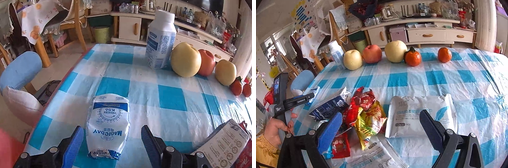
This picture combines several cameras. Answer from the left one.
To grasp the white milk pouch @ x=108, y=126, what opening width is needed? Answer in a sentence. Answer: The real-world width of the white milk pouch @ x=108, y=126 is close to 5.3 cm.
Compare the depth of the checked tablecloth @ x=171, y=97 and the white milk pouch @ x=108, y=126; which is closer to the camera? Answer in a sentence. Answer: Out of the checked tablecloth @ x=171, y=97 and the white milk pouch @ x=108, y=126, closest to the camera is the white milk pouch.
